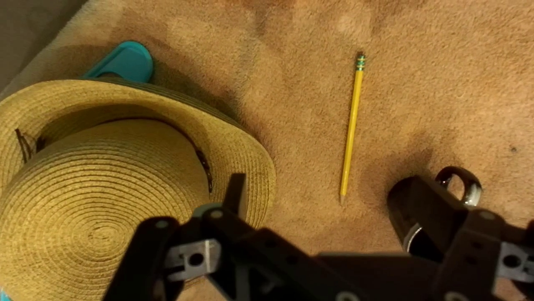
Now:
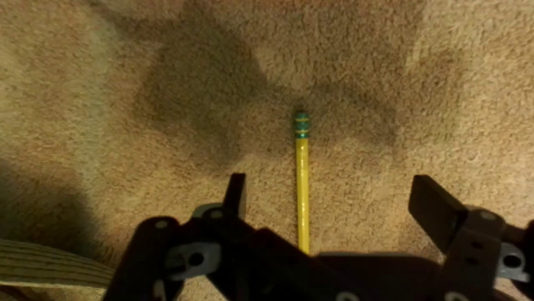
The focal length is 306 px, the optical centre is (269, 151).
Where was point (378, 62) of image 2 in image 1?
[409, 30]
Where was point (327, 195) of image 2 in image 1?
[368, 108]
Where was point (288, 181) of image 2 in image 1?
[347, 97]
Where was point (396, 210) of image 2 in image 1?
[408, 124]
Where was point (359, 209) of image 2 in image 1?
[386, 120]
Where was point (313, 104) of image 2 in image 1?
[368, 52]
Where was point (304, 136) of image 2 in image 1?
[361, 69]
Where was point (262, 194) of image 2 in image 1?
[330, 103]
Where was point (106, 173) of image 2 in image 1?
[247, 80]
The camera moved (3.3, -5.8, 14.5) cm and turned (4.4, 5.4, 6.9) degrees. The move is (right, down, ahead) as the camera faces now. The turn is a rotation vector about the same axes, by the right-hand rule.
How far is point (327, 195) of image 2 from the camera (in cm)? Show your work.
Same point in image 1: (368, 108)
Lens distortion: small
Corrected for the turn = (368, 108) rotated by (-4.4, -5.4, -6.9) degrees = (332, 123)
Parallax in y = 123 - 195 = -72 px
Pixels from centre = 123 - 151 = -28 px
Depth = (focal length * move down - pixels from centre * move ahead) / parallax = (306 * (-5.8) - (-28) * 14.5) / (-72) = (-1774.8 - (-406)) / (-72) = -1368.8 / (-72) = 19.0 cm
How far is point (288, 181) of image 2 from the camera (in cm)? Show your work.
Same point in image 1: (347, 97)
Lens distortion: small
Corrected for the turn = (347, 97) rotated by (-4.4, -5.4, -6.9) degrees = (311, 115)
Parallax in y = 115 - 181 = -66 px
Pixels from centre = 115 - 151 = -36 px
Depth = (focal length * move down - pixels from centre * move ahead) / parallax = (306 * (-5.8) - (-36) * 14.5) / (-66) = (-1774.8 - (-522)) / (-66) = -1252.8 / (-66) = 19.0 cm
